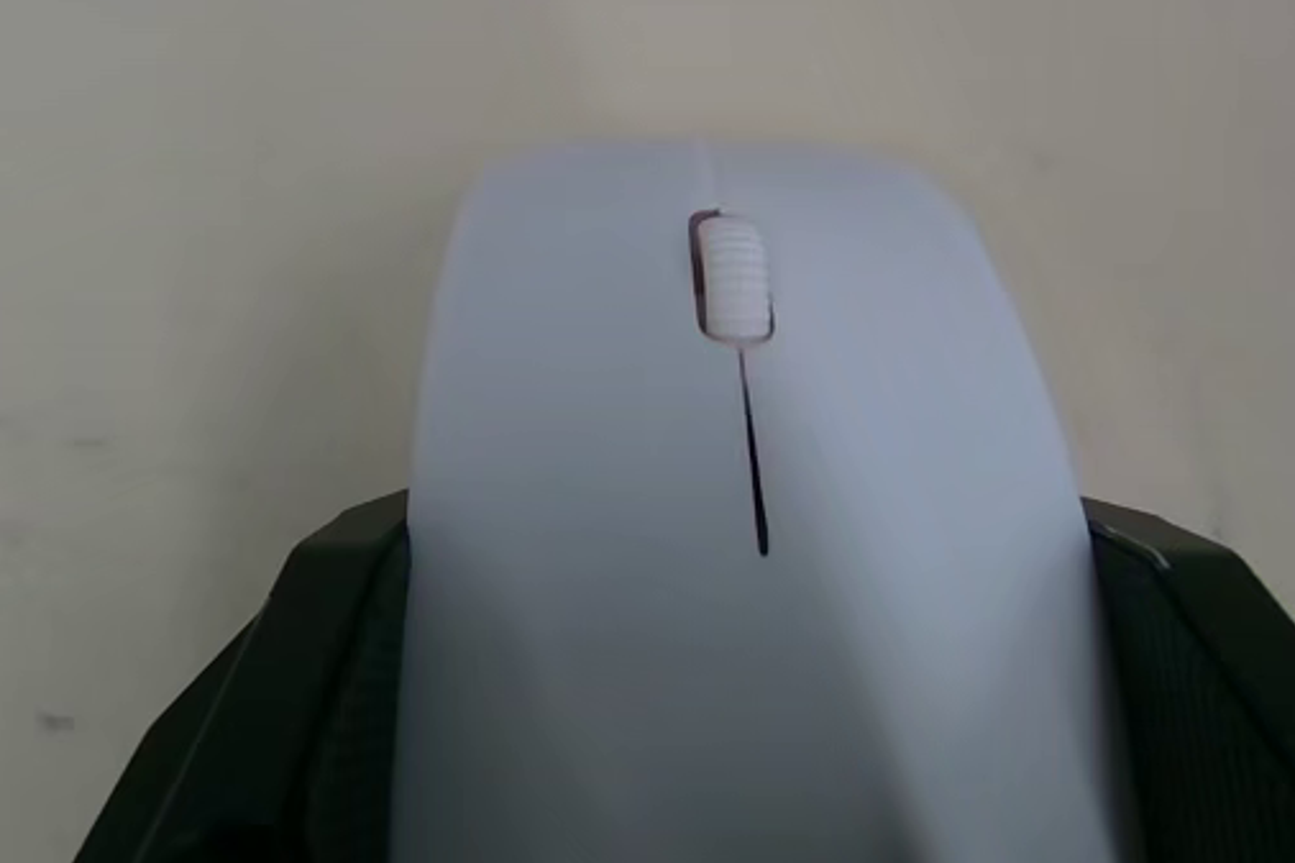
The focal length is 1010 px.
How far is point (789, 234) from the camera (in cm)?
9.7
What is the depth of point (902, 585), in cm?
7.8
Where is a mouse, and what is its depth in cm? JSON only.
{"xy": [758, 746], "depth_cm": 7.3}
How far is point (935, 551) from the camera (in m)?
0.080
